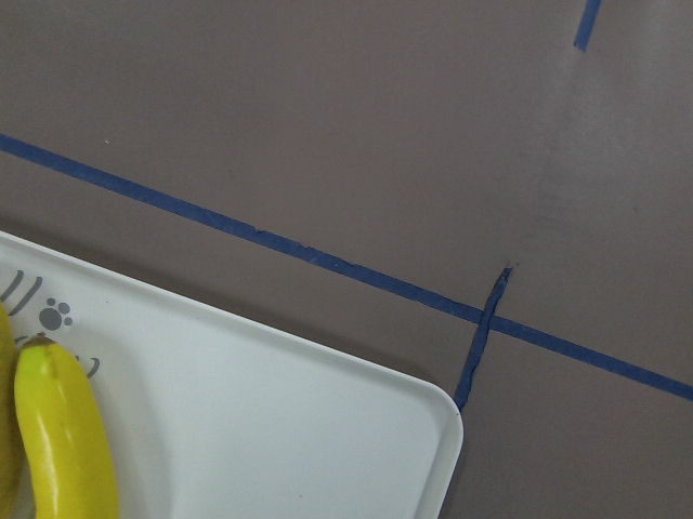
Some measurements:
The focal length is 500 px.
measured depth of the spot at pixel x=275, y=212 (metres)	0.330
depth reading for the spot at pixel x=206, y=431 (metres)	0.316
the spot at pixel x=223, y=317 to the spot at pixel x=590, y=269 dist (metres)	0.252
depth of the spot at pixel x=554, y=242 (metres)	0.350
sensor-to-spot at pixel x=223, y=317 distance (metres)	0.319
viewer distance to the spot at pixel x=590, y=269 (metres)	0.352
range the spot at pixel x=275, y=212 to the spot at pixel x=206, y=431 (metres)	0.146
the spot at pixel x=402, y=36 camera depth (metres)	0.345
